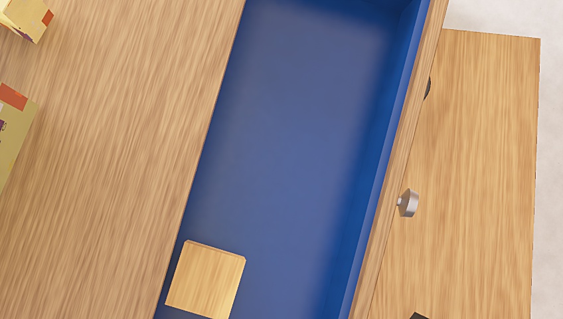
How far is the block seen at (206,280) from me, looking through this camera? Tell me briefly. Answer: Close to 22.7 in.
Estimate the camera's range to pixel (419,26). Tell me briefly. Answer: It's 23.2 in away.
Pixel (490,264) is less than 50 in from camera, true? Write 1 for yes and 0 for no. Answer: 1
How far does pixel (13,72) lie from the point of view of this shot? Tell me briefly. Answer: It's roughly 20.4 in from the lens.
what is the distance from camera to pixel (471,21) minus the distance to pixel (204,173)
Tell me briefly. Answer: Something like 43.2 in.
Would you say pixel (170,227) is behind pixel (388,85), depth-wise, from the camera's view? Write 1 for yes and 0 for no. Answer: 0
